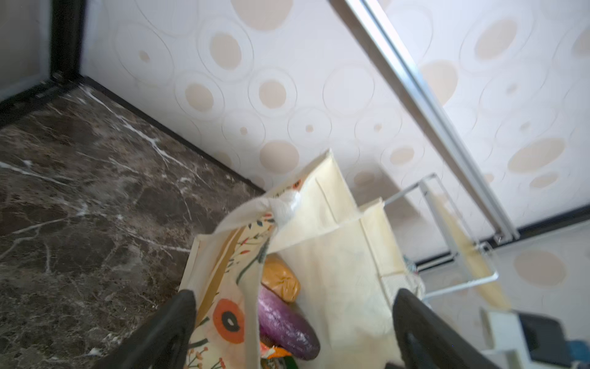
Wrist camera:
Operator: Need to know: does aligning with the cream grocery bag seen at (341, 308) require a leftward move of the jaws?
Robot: no
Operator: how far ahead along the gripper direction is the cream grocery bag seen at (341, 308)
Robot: The cream grocery bag seen at (341, 308) is 0.121 metres ahead.
